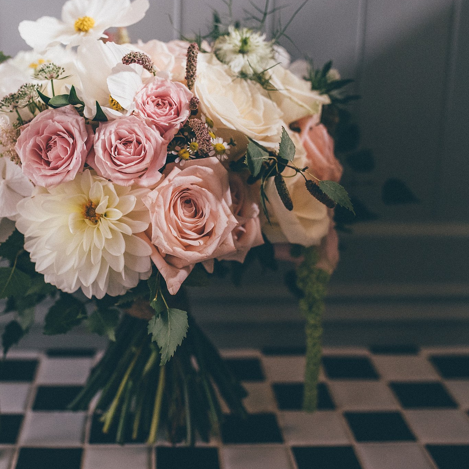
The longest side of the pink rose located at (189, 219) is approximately 10.0 cm.
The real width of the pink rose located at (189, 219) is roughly 6.7 cm.
